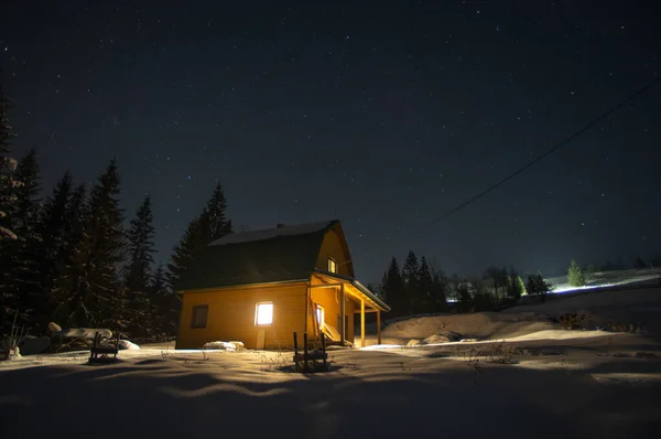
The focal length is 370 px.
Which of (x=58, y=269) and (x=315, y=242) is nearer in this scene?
(x=315, y=242)

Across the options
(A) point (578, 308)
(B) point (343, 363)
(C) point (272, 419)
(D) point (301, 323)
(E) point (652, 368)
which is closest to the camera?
(C) point (272, 419)

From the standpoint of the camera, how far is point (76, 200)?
3070cm

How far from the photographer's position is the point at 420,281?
65125mm

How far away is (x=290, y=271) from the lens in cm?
1769

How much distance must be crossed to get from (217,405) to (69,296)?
25.9 meters

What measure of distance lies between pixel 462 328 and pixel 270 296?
20052 millimetres

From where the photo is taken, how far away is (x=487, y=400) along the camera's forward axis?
4531 mm

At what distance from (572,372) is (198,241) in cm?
3624

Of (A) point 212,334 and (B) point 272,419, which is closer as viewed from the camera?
(B) point 272,419

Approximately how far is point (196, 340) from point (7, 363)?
8686 mm

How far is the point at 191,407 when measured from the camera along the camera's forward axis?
182 inches

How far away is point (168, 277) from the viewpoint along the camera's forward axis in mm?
36562

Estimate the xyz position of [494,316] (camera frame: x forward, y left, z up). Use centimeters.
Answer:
(3238, -1435, -845)

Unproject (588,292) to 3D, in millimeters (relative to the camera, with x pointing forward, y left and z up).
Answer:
(40906, -28630, -8119)

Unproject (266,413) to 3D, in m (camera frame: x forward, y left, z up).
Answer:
(4.42, 0.77, -2.32)

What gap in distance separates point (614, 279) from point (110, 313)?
87.9 m

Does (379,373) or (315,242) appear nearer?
(379,373)

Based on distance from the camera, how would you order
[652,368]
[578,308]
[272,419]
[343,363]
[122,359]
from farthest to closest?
1. [578,308]
2. [122,359]
3. [343,363]
4. [652,368]
5. [272,419]

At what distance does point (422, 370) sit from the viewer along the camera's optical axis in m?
6.16

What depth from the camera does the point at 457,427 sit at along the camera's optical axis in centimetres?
393

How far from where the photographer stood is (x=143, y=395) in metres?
5.08

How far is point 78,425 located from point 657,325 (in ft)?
81.5
